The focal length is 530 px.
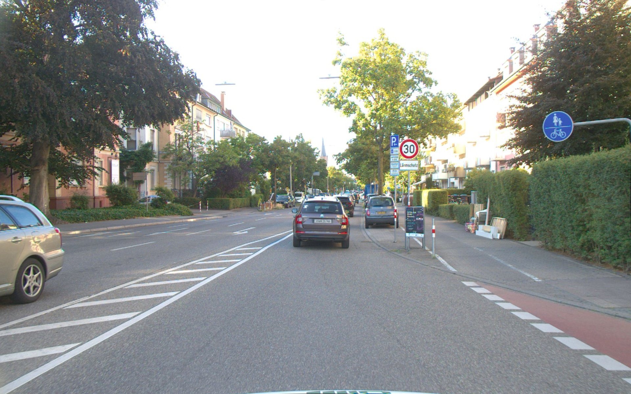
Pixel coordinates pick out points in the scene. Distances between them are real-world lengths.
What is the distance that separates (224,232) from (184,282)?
13469 mm

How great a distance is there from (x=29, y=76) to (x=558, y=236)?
22.2 metres

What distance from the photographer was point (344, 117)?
33429mm

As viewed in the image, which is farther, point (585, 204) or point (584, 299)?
point (585, 204)

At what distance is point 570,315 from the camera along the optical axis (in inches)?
287

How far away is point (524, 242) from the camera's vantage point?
17.1 meters

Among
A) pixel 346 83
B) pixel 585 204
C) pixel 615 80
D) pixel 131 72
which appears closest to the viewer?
pixel 585 204

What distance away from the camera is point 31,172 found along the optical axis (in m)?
29.4

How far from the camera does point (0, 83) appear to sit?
22.3m

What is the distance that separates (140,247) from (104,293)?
861 centimetres

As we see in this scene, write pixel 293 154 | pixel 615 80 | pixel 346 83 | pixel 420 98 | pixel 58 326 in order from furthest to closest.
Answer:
1. pixel 293 154
2. pixel 346 83
3. pixel 420 98
4. pixel 615 80
5. pixel 58 326

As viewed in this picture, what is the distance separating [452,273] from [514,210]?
26.0 ft

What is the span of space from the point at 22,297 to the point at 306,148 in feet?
235

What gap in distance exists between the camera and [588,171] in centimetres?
1190

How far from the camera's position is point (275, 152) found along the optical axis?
203ft

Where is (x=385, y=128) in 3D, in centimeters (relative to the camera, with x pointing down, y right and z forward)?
(-339, 352, 2894)

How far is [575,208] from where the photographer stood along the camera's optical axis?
42.2ft

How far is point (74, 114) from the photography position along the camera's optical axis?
78.9ft

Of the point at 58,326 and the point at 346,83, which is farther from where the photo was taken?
the point at 346,83

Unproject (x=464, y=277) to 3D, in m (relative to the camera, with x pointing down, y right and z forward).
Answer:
(1.62, 2.94, 10.79)

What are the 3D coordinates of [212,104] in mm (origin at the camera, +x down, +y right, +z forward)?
(-12215, -15555, 75971)

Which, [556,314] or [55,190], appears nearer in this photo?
[556,314]

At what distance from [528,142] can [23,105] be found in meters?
21.3
